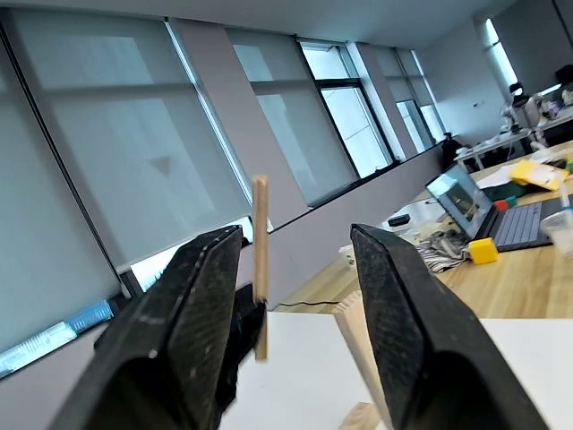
distant one of pixel (452, 183), pixel (193, 262): Pixel (452, 183).
pixel (526, 202) camera depth: 0.91 meters.
how much farther pixel (343, 285) is than pixel (546, 312): 0.56 meters.
